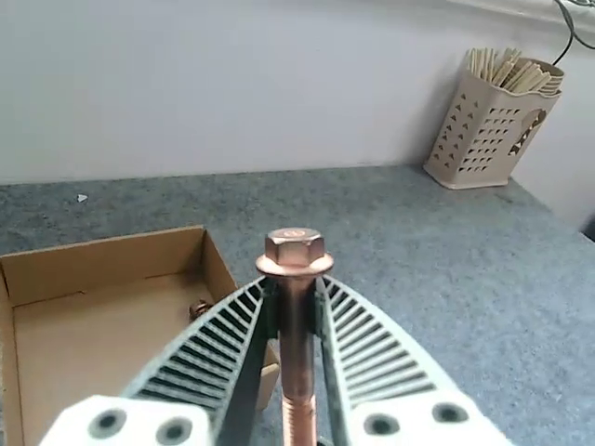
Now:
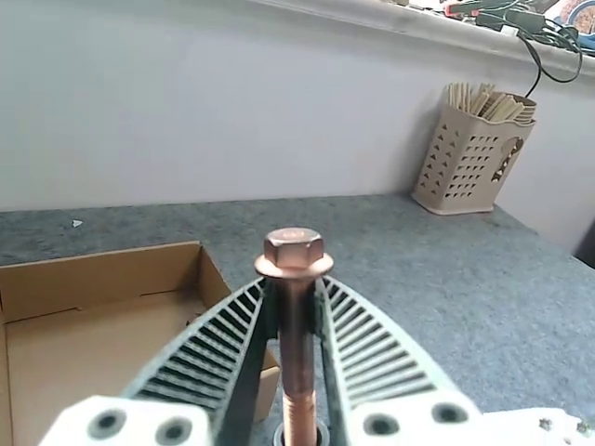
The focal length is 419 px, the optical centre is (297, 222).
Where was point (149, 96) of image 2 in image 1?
[152, 66]
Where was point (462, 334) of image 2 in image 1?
[464, 321]
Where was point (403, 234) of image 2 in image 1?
[413, 211]
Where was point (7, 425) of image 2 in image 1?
[16, 416]
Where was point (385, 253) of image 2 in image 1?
[392, 232]
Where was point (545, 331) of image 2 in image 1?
[548, 318]
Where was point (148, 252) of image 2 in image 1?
[151, 238]
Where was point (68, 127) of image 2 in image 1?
[68, 99]
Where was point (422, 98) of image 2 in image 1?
[442, 65]
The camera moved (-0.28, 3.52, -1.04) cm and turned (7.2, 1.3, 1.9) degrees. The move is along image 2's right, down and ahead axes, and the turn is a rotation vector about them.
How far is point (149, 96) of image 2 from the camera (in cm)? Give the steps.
Match in image 1: (152, 66)
Lens distortion: small
Without the rotation = (152, 66) rotated by (-7.2, -1.3, -1.9) degrees = (143, 127)
Disparity in y = 127 − 96 = 31 px
Pixels from centre = 127 − 222 = -95 px
Depth = (focal length × move down − pixels from centre × move ahead) / disparity = (419 × 3.52 − (-95) × (-1.04)) / 31 = (1474.88 − 98.8) / 31 = 1376.08 / 31 = 44.4 cm
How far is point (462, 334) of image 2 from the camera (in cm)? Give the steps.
Match in image 1: (464, 321)
Lens distortion: small
Without the rotation = (464, 321) rotated by (-7.2, -1.3, -1.9) degrees = (463, 372)
Disparity in y = 372 − 334 = 38 px
Pixels from centre = 372 − 222 = 150 px
Depth = (focal length × move down − pixels from centre × move ahead) / disparity = (419 × 3.52 − 150 × (-1.04)) / 38 = (1474.88 − (-156)) / 38 = 1630.88 / 38 = 42.9 cm
